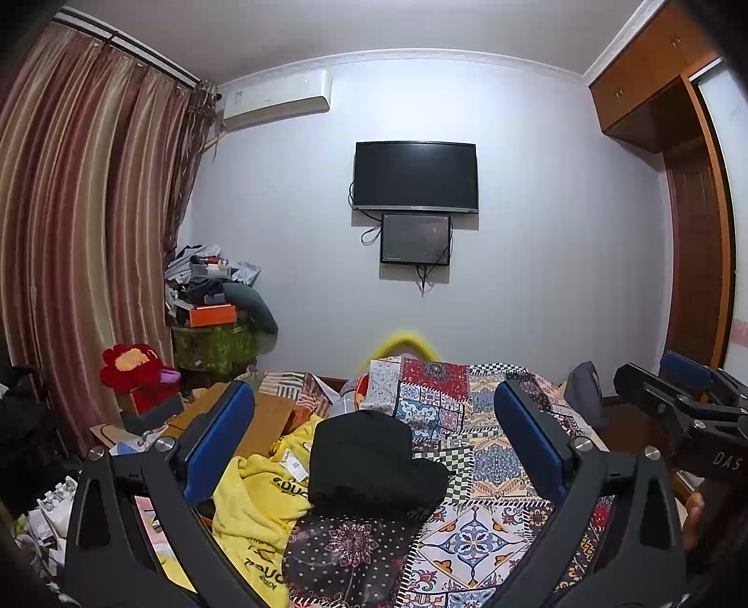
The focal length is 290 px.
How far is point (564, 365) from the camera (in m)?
1.586
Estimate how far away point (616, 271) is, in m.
1.445
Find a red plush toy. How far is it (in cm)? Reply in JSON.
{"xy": [133, 370], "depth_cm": 73.4}
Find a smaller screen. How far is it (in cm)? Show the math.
Pixel: (415, 239)
Endpoints: (381, 237), (449, 240)
Span in the image = sqrt((449 - 381)**2 + (240 - 237)**2) = 68 px
Real span ~ 38.7 cm
Distance from the camera = focal length * real span / span in the image = 290 * 38.7 / 68 = 165.0 cm
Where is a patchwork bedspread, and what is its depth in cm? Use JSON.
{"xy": [491, 468], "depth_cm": 49.9}
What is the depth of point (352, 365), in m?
1.804
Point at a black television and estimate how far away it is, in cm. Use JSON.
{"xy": [416, 176], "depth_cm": 153.0}
